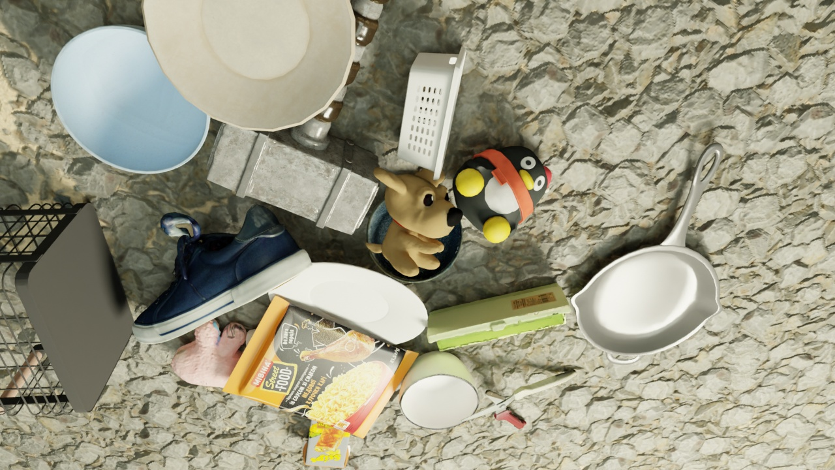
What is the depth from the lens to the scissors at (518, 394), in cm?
89.7
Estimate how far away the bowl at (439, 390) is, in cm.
87.7
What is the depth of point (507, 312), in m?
0.780
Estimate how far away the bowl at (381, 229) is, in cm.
72.7
